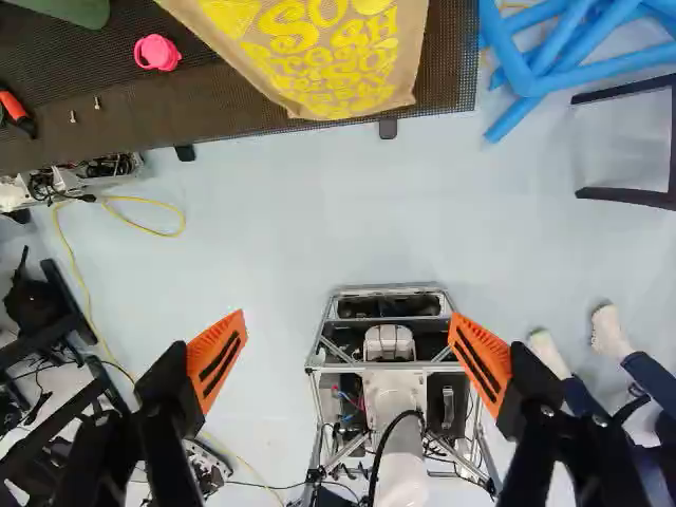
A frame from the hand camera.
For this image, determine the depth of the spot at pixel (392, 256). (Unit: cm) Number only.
119.8
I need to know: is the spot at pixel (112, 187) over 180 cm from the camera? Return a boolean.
False
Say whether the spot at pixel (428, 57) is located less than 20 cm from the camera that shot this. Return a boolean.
False
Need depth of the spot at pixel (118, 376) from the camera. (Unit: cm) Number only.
168.9
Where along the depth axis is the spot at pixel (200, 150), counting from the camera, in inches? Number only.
43.7
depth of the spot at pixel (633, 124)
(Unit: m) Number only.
0.914
